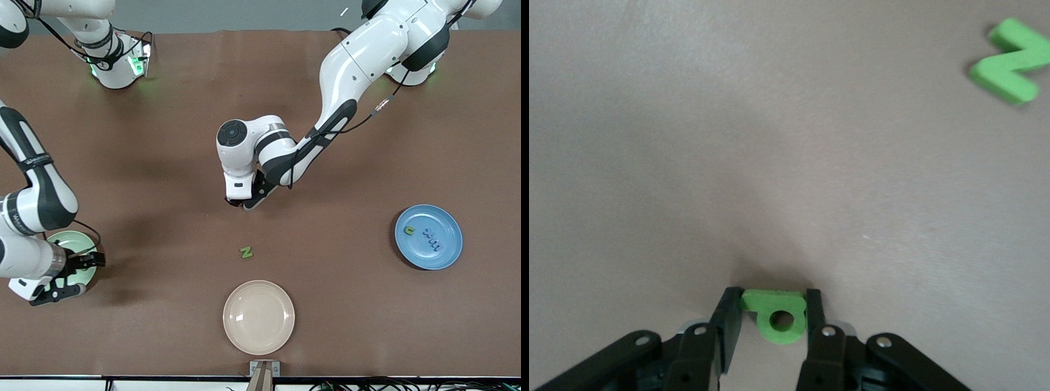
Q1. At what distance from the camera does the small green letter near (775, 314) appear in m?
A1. 0.153

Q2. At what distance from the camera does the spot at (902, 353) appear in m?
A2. 0.103

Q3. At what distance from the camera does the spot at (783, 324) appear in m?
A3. 0.153

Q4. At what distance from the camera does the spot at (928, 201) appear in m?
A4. 0.156

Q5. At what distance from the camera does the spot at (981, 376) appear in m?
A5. 0.161

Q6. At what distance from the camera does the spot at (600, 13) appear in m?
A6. 0.146

